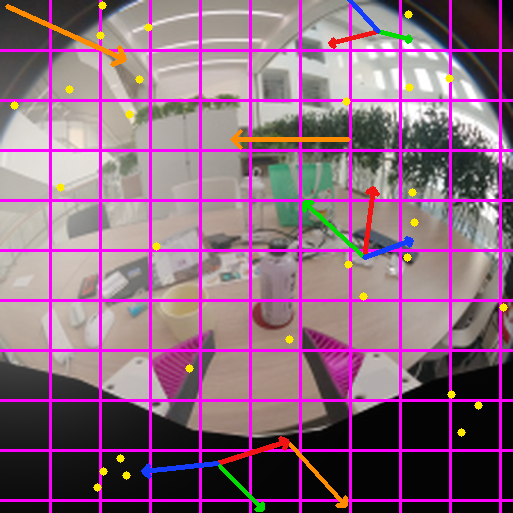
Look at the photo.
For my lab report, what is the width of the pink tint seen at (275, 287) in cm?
5.2

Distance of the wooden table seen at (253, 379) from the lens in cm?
28.6

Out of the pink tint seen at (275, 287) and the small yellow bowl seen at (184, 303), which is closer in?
pink tint

